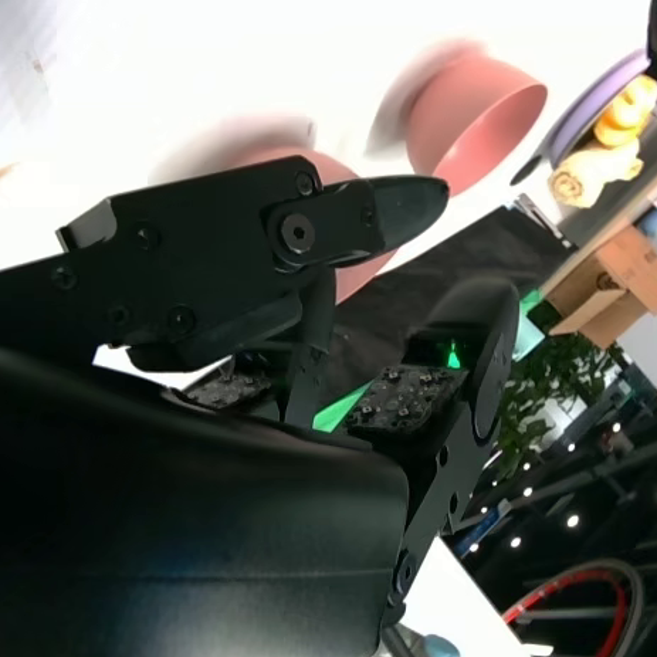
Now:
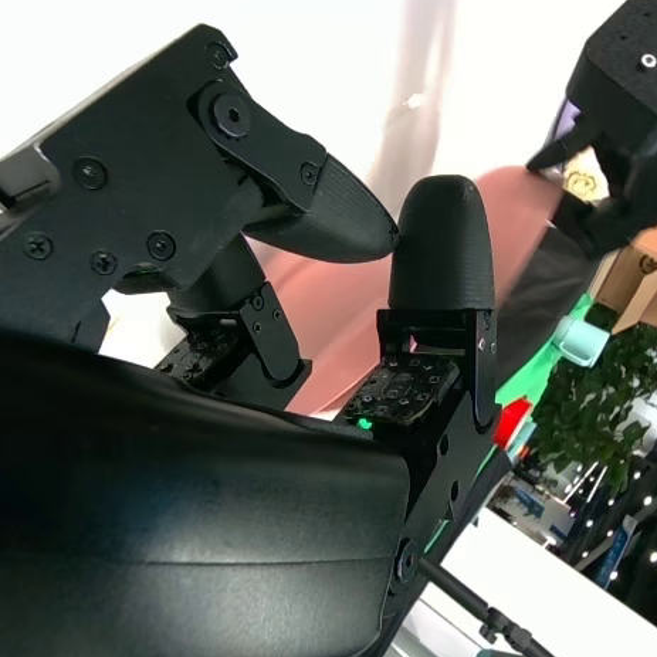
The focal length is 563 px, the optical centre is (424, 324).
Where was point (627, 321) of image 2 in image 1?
[568, 327]
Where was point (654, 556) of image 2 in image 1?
[515, 542]
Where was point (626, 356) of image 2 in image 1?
[555, 358]
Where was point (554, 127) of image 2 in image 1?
[563, 121]
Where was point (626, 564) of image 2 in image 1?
[488, 541]
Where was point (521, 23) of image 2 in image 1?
[566, 5]
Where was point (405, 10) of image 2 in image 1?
out of view
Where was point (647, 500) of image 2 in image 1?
[527, 491]
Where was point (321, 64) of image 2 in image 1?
out of view
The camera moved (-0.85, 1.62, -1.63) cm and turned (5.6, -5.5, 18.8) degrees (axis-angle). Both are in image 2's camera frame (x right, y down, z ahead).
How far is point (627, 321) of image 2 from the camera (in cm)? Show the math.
Same point in image 1: (568, 327)
Lens distortion: small
With the camera's turn undone = (568, 327) rotated by (-5.6, 5.5, -18.8) degrees = (629, 325)
Disparity in y = 325 - 321 = 4 px, too small to triangulate
Depth ≈ 214.3 cm
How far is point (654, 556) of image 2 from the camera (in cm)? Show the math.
Same point in image 1: (515, 542)
Lens distortion: small
With the camera's turn undone = (515, 542) rotated by (-5.6, 5.5, -18.8) degrees = (656, 560)
Disparity in y = 560 - 556 = 4 px, too small to triangulate
Depth ≈ 516.7 cm
